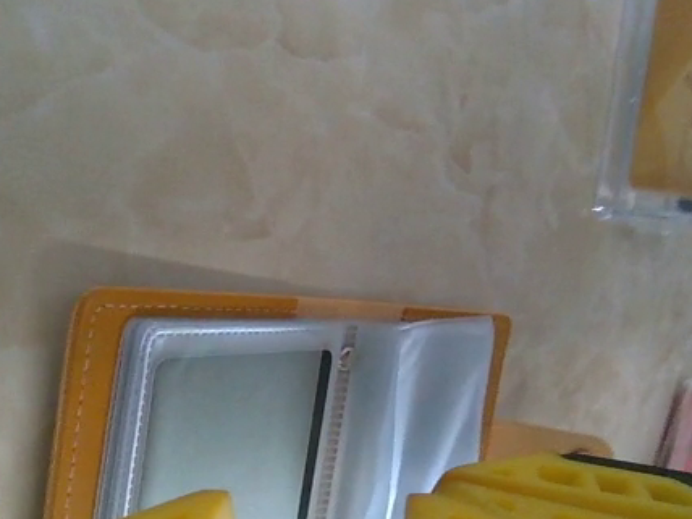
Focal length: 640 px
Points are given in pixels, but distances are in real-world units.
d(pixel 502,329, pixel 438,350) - 5.1 centimetres
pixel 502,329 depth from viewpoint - 23.3 centimetres
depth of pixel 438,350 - 19.1 centimetres
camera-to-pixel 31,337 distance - 11.4 centimetres
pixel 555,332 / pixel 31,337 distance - 21.8 centimetres
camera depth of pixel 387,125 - 17.9 centimetres
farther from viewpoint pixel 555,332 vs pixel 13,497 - pixel 555,332
